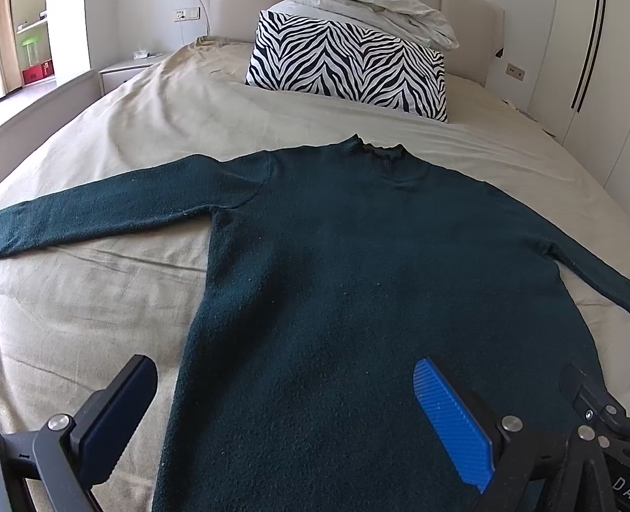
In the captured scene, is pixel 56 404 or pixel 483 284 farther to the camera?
pixel 483 284

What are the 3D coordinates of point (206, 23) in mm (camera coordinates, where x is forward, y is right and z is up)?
(1520, -658, 1534)

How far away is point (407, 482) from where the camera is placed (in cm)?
17.2

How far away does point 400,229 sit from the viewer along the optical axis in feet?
1.21

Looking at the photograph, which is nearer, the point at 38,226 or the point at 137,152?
the point at 38,226

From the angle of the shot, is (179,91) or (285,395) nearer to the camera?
(285,395)

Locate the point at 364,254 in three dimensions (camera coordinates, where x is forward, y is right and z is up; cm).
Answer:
(33.5, 5.4, 0.1)

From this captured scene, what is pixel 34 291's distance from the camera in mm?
223

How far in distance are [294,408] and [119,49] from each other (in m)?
2.46

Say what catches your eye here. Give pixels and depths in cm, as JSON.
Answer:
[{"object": "beige sheet", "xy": [81, 300], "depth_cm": 23.3}, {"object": "dark teal long-sleeved sweater", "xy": [350, 279], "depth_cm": 30.7}]

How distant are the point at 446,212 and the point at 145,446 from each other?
0.44 meters

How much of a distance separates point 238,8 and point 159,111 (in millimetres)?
1364

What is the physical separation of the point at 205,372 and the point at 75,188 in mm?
332

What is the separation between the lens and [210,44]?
4.339 ft

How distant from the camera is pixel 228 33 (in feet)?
4.77

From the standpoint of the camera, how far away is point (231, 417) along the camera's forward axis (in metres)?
0.19

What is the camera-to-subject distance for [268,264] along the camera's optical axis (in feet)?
1.00

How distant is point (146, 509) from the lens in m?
0.13
